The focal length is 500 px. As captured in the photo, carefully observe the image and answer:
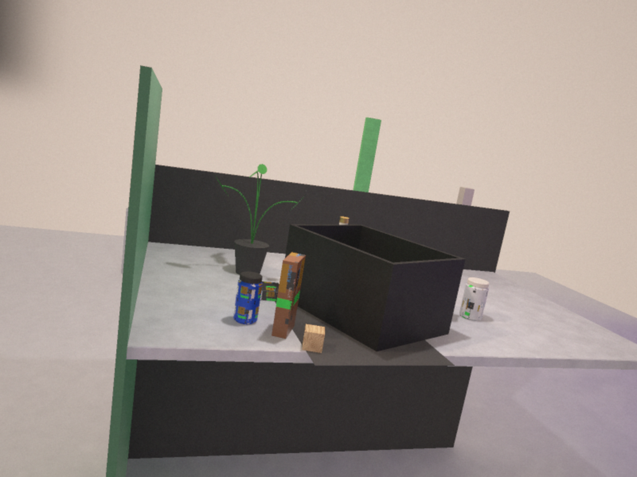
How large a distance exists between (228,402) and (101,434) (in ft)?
1.913

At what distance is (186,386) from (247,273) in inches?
39.85

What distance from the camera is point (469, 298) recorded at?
5.090ft

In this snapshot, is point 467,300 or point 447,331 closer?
point 447,331

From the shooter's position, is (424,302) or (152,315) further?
(424,302)

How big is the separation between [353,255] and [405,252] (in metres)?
0.295

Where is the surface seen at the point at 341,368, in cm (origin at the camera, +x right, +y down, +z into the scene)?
(10.4, 57.5, 221.6)

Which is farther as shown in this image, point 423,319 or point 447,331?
point 447,331

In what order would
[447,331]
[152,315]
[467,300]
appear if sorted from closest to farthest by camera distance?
[152,315] < [447,331] < [467,300]

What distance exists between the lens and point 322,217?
2023 mm

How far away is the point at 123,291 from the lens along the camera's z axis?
994 millimetres

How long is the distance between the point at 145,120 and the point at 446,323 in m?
0.929

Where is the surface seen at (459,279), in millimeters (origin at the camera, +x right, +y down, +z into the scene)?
(386, 112, 1370)

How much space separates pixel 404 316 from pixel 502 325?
48.1 cm

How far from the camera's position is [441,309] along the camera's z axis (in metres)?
1.349

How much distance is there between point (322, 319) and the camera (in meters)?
1.354

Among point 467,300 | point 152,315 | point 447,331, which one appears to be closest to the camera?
point 152,315

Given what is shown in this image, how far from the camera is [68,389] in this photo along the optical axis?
8.057 ft

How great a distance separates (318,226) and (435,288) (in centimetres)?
40.5

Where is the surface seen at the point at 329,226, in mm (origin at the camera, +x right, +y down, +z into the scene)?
(33, -35, 1541)

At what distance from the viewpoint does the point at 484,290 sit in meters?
1.538

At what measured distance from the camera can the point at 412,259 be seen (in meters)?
1.482

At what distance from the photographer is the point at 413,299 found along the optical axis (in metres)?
1.252
